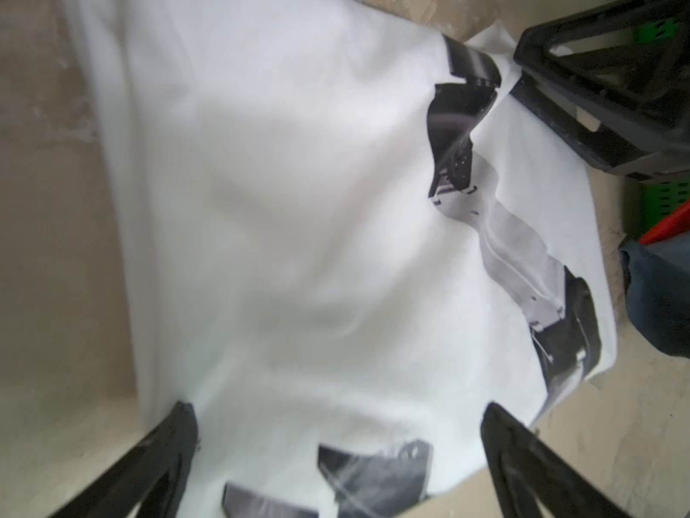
Measured from the camera, the spot at pixel (210, 44) is 3.9 inches away.
The range from the camera to the spot at pixel (490, 50) is 6.8 inches.
Between the spot at pixel (309, 30) and the spot at pixel (532, 446), the one lying at greater depth is the spot at pixel (309, 30).
The spot at pixel (657, 310) is more remote from the camera than the spot at pixel (175, 402) by 7.9 inches.
In this image, the depth of the spot at pixel (26, 245) is roughly 3.6 inches.
The spot at pixel (657, 310) lies at a distance from the spot at pixel (26, 245) of about 18.9 inches.
